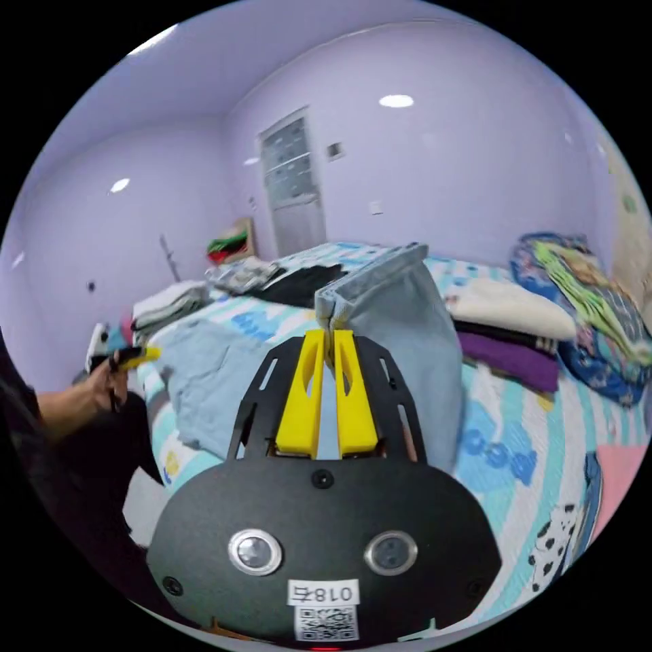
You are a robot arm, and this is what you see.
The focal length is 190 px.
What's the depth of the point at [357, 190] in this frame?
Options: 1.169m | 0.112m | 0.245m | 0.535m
1.169m
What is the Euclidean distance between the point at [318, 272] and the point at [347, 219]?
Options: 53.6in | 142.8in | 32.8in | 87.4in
32.8in
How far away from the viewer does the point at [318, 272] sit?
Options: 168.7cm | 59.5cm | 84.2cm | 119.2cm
84.2cm
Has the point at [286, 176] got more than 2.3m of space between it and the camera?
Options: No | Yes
No
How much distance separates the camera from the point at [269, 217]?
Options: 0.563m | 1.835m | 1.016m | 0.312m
1.835m
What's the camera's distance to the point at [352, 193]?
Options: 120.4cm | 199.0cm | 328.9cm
120.4cm
